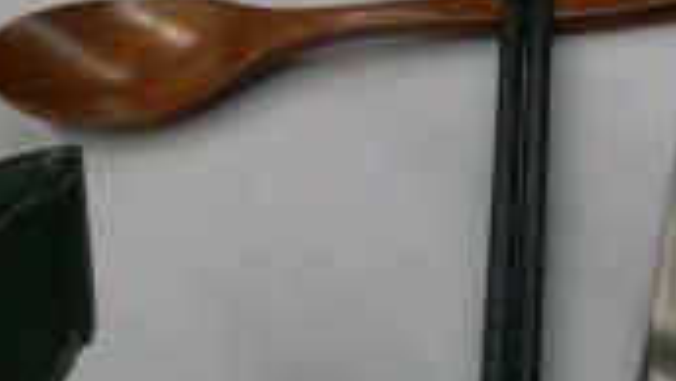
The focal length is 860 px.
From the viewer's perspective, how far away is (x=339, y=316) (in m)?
0.17

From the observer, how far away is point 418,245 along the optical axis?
0.568 ft

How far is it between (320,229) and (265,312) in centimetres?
2.1

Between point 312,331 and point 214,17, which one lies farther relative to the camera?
point 214,17

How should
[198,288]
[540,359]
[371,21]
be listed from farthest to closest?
[371,21] > [198,288] > [540,359]

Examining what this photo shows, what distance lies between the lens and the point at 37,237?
0.252 feet

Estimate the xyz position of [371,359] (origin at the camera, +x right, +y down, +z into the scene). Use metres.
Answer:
(0.007, 0.031, 0.161)

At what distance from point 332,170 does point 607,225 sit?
0.197 ft

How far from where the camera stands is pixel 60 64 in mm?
205

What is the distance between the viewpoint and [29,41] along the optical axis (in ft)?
0.68

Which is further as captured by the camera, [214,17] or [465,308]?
[214,17]

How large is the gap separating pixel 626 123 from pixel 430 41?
53mm

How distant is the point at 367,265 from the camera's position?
17.3 centimetres

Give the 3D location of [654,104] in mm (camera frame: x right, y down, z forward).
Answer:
(70, -19, 182)

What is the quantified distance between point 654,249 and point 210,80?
0.345 feet

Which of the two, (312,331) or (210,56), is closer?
(312,331)

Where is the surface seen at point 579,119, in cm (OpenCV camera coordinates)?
(5.3, -1.6, 18.3)

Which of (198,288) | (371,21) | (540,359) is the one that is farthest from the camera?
(371,21)

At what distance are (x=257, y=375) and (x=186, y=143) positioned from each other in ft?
0.20

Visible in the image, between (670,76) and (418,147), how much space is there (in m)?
0.06

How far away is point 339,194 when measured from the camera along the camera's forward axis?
185mm

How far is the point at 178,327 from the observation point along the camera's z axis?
17.4cm

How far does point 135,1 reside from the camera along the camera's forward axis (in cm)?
21.4
